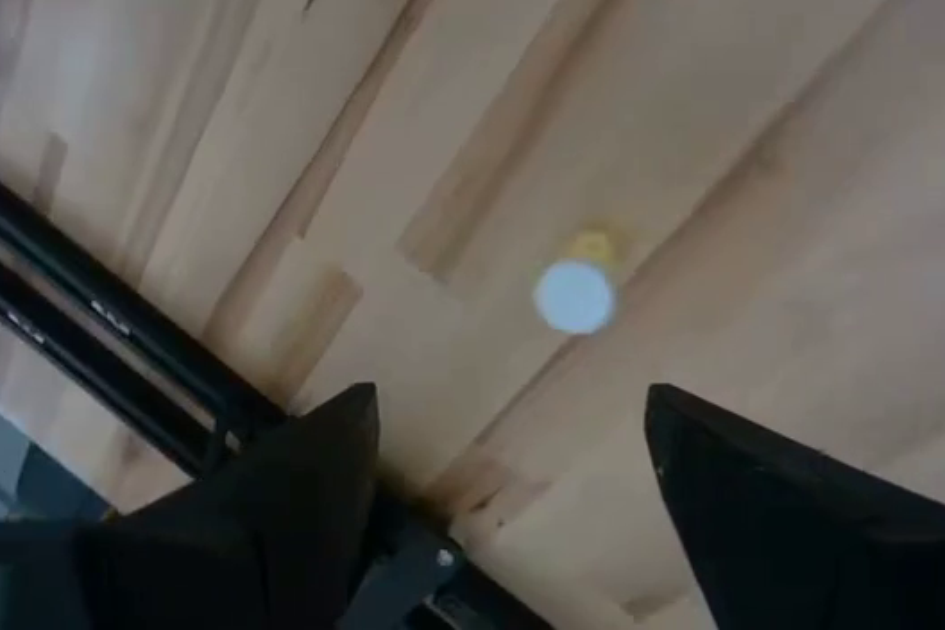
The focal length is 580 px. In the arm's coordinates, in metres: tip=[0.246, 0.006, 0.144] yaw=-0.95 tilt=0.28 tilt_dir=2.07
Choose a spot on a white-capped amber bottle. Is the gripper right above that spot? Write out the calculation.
White-capped amber bottle: at (575, 294)
Spot straight below the gripper: (575, 283)
Offset right in the picture ≈ 0.000 m
Offset up in the picture ≈ -0.004 m
Picture right, in the arm's axes = (cos(yaw), sin(yaw)) = (cos(-0.95), sin(-0.95)) = (0.582, -0.813)
Picture up, in the arm's axes = (-sin(yaw), cos(yaw)) = (0.813, 0.582)
Move = offset right × picture right + offset up × picture up = 0.000 × (0.582, -0.813) + (-0.004) × (0.813, 0.582) = (-0.003, -0.002) m
Goal = tip + move = (0.246, 0.006) + (-0.003, -0.002) = (0.243, 0.004) m
Distance to move = √((-0.003)² + (-0.002)²) = 0.004 m
Lined up (within 0.02 m)? 0.004 < 0.02, so yes
